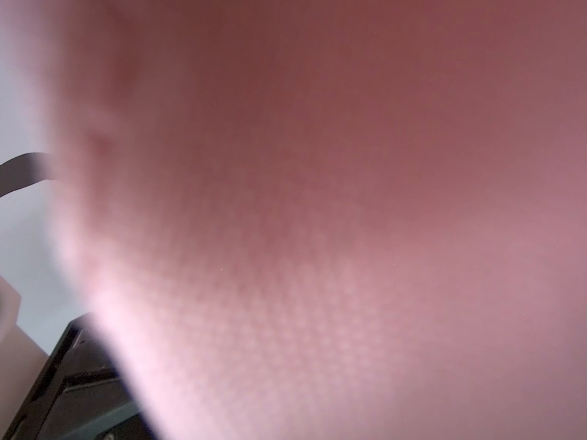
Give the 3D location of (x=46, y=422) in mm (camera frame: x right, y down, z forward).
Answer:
(-116, 88, 121)

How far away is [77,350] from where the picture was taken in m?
0.148

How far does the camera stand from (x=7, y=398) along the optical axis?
0.126 metres

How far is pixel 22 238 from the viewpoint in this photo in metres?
0.485

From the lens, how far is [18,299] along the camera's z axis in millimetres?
120

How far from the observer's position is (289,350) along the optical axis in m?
0.073

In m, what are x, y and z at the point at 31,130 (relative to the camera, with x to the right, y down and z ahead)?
(-0.487, -0.155, 0.463)

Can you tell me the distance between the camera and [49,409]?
0.413 ft

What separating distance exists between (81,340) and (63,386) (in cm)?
2.7

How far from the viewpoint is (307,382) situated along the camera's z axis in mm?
70

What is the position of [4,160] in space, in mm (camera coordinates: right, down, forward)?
(-519, -100, 448)

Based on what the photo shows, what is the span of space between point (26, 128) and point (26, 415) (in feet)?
1.799

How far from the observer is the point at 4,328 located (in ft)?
0.373

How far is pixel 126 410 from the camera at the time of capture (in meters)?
0.126

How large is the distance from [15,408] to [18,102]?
553 millimetres
